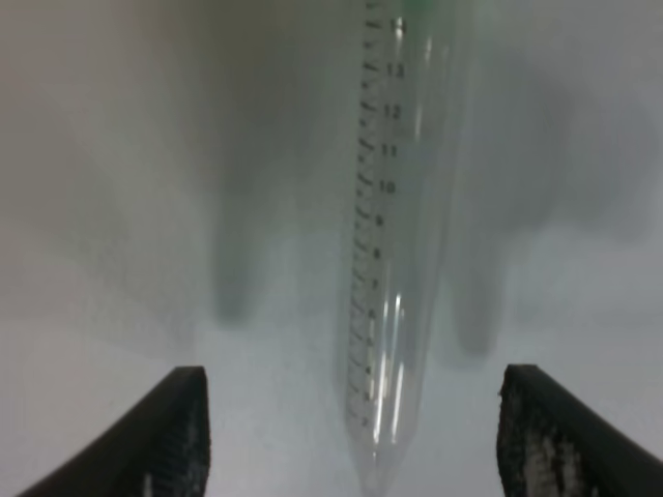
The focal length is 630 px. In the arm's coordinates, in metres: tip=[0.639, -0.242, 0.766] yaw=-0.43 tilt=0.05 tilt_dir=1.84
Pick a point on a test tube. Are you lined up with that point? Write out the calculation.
Test tube: at (399, 260)
Spot straight below the gripper: (344, 347)
Error right in the picture ≈ 0.011 m
Error up in the picture ≈ 0.022 m
Picture right, in the arm's axes = (cos(yaw), sin(yaw)) = (cos(-0.43), sin(-0.43)) = (0.909, -0.417)
Picture up, in the arm's axes = (-sin(yaw), cos(yaw)) = (0.417, 0.909)
Move = error right × picture right + error up × picture up = 0.011 × (0.909, -0.417) + 0.022 × (0.417, 0.909) = (0.019, 0.015) m
Target = tip + move = (0.639, -0.242) + (0.019, 0.015) = (0.658, -0.227) m
Distance to move = √(0.019² + 0.015²) = 0.024 m
Lined up (within 0.02 m)? 0.024 ≥ 0.02, so no
